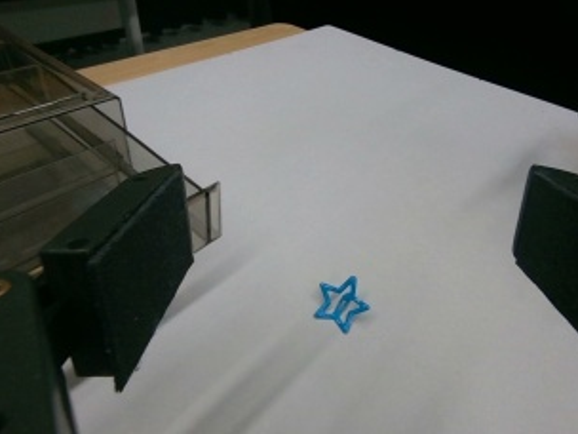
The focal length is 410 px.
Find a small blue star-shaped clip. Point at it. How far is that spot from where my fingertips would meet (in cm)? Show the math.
Where the fingertips would meet: pixel (360, 229), depth ≈ 11.2 cm
Small blue star-shaped clip: pixel (352, 305), depth ≈ 23.9 cm
Forward = object depth − fingertip depth = 23.9 − 11.2 = 12.7 cm
Right of the fingertips ≈ 0.8 cm
Down from the fingertips ≈ 5.2 cm
Distance = √(forward² + right² + down²) = √(12.7² + 0.8² + 5.2²) = 13.7 cm
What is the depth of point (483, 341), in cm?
22.8
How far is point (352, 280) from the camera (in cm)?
23.6
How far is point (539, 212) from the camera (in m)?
0.09
